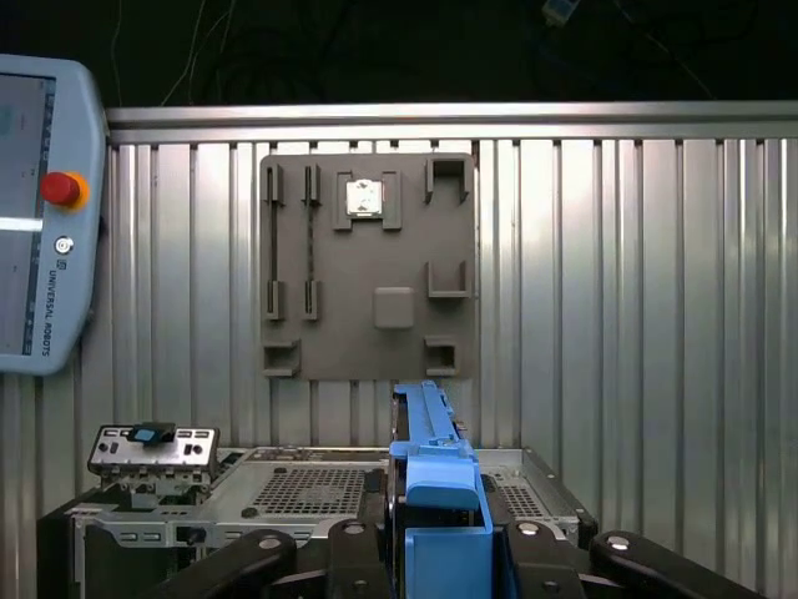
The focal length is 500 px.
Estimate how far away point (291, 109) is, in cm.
48.5
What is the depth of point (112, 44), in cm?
133.7
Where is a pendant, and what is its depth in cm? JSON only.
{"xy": [36, 212], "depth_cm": 45.4}
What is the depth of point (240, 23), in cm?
132.0
